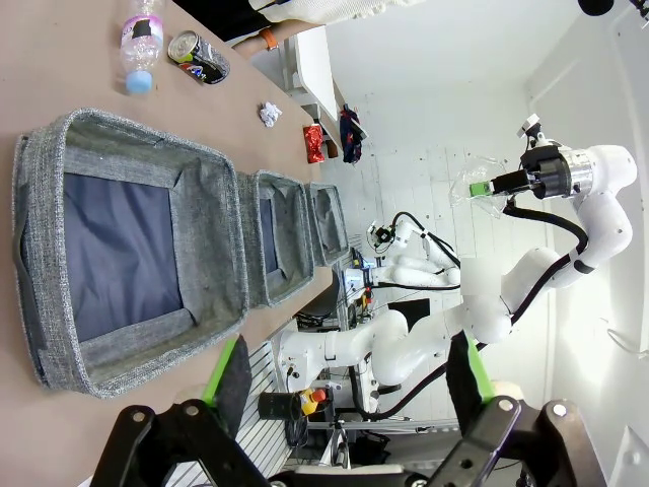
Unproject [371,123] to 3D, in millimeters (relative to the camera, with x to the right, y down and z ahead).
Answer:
(468, -1374, 3855)

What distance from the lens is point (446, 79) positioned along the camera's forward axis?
3431 millimetres

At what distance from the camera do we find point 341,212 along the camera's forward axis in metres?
1.161

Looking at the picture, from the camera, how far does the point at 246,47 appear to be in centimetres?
81.8

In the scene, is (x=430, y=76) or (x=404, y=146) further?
(x=404, y=146)

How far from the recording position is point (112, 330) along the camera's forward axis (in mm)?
331

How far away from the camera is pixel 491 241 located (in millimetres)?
3596

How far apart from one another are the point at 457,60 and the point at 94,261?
3531 millimetres

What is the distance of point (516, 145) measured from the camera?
3.459 m

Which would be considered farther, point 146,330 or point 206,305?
point 206,305

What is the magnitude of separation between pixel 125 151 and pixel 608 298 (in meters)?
2.990

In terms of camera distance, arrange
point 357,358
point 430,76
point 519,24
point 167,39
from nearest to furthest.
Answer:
point 167,39
point 357,358
point 519,24
point 430,76

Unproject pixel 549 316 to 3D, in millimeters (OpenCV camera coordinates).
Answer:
(2370, 722, 3429)

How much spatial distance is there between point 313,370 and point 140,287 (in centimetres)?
79.5

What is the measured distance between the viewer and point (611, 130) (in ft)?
6.194

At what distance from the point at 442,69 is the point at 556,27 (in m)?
1.254

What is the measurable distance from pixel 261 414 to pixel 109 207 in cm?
77.8

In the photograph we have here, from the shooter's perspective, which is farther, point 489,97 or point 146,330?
point 489,97

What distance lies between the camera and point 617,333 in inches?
79.67

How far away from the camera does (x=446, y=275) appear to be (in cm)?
218.8

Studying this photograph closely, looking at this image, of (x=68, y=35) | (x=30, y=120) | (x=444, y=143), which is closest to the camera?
(x=30, y=120)

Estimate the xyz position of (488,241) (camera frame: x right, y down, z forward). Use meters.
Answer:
(1.664, -0.072, 3.604)

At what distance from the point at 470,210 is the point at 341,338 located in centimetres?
300.9
